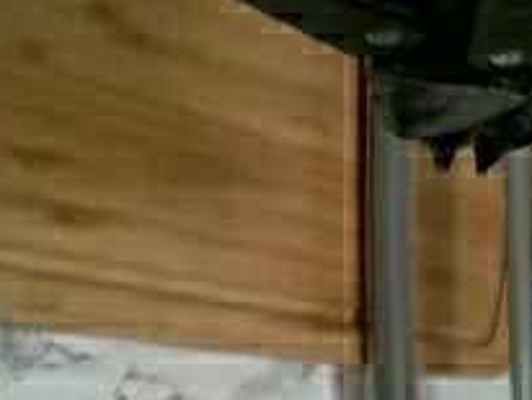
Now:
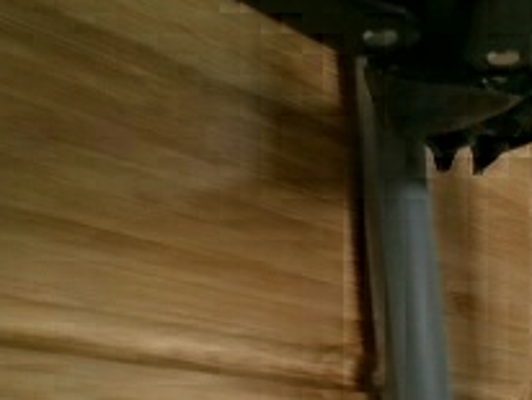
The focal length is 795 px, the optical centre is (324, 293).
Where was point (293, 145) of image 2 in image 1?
[323, 172]
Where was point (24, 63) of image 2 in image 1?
[166, 138]
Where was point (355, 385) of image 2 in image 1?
[352, 323]
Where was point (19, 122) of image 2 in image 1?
[163, 173]
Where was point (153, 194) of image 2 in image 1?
[234, 209]
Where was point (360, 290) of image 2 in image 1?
[362, 264]
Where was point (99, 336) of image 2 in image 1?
[202, 290]
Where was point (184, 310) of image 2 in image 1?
[249, 276]
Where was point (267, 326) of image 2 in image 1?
[299, 286]
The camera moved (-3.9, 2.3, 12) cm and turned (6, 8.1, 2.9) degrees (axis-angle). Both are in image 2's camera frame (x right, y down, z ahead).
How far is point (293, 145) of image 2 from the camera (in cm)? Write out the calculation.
Same point in image 1: (323, 172)
Lens distortion: small
Without the rotation = (323, 172) rotated by (-6, -8.1, -2.9) degrees = (206, 258)
Disparity in y = 258 − 145 = 113 px
Pixels from centre = 258 − 293 = -35 px
Depth = (focal length × move down − pixels from centre × move ahead) / disparity = (795 × 2.3 − (-35) × 12) / 113 = (1828.5 − (-420)) / 113 = 2248.5 / 113 = 19.9 cm
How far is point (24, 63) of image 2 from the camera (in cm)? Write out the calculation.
Same point in image 1: (166, 138)
Lens distortion: small
Without the rotation = (166, 138) rotated by (-6, -8.1, -2.9) degrees = (42, 230)
Disparity in y = 230 − 63 = 167 px
Pixels from centre = 230 − 293 = -63 px
Depth = (focal length × move down − pixels from centre × move ahead) / disparity = (795 × 2.3 − (-63) × 12) / 167 = (1828.5 − (-756)) / 167 = 2584.5 / 167 = 15.5 cm
